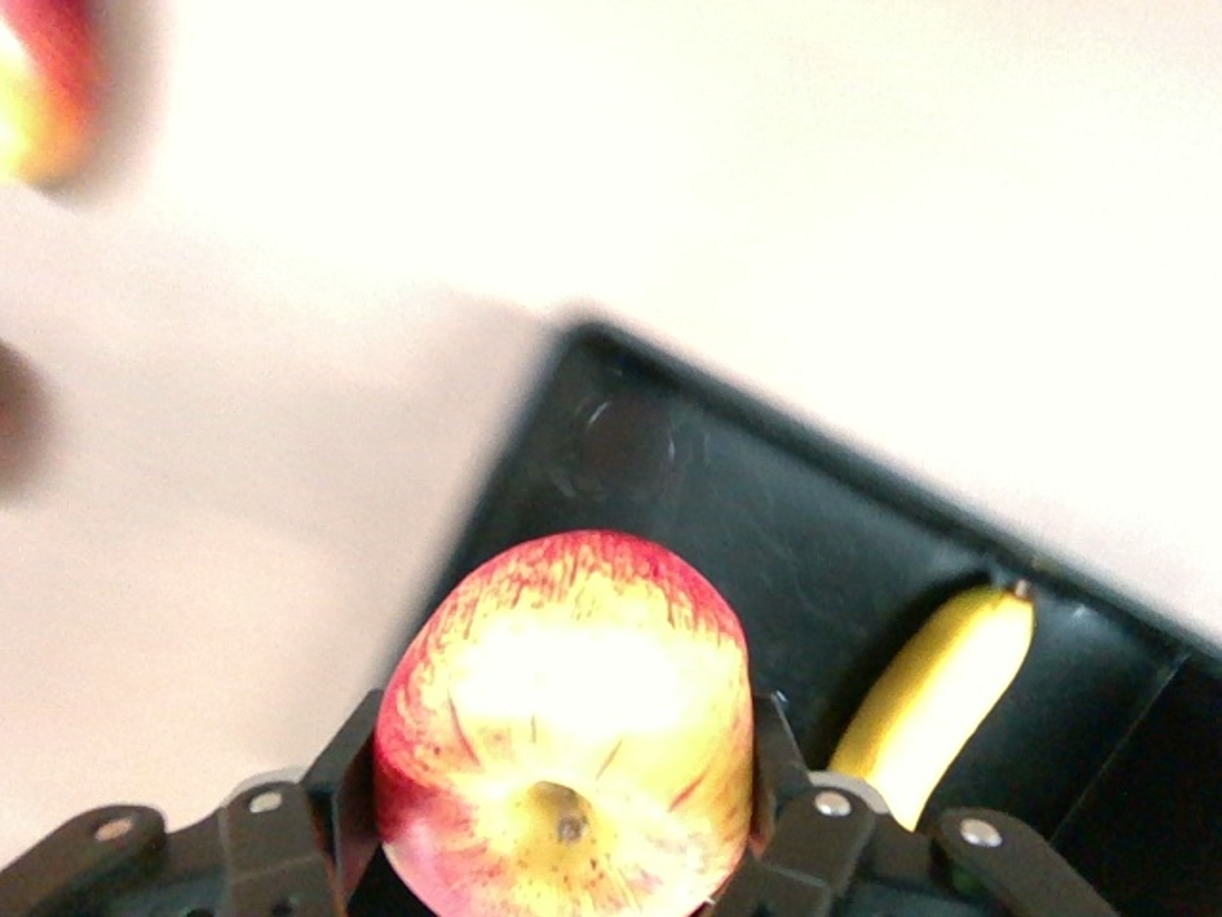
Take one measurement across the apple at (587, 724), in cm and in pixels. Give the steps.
Real size ≈ 6.7 cm
Opposite edges: (377, 724), (751, 724)
Size in the image = 751 − 377 = 374 px
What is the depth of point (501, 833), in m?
0.125
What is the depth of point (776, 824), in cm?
11.1
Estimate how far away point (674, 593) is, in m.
0.138
